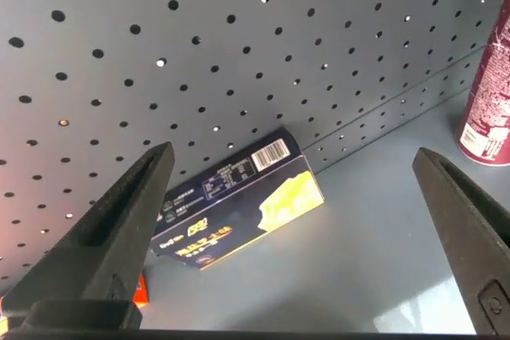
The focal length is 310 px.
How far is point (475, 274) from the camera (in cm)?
8.7
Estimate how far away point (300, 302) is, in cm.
31.1
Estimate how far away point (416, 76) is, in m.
0.312
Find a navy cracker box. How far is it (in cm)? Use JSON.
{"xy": [255, 192], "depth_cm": 28.1}
